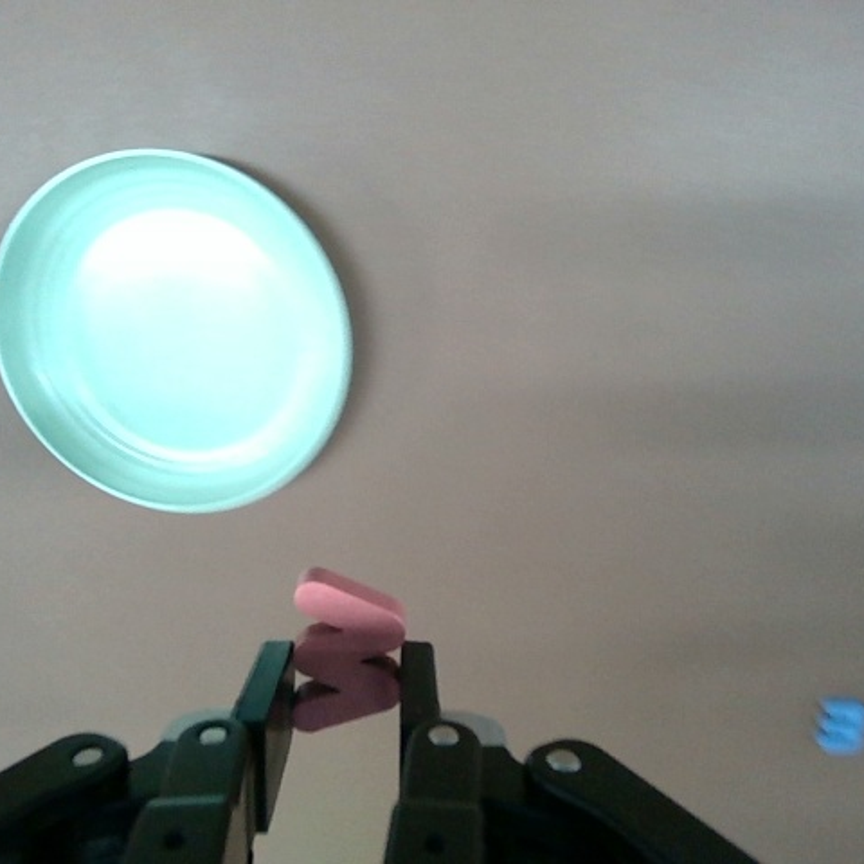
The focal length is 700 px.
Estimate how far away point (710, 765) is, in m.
0.485
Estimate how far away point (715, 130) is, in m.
0.350
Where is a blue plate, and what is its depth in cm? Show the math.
Position in the image: (170, 310)
Edges: (35, 195), (304, 465)
Size in the image = sqrt((304 - 35)^2 + (465 - 195)^2) = 381 px
Actual size ≈ 19.8 cm
Distance from the camera = focal length * actual size / size in the image = 700 * 19.8 / 381 = 36.4 cm
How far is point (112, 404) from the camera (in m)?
0.415
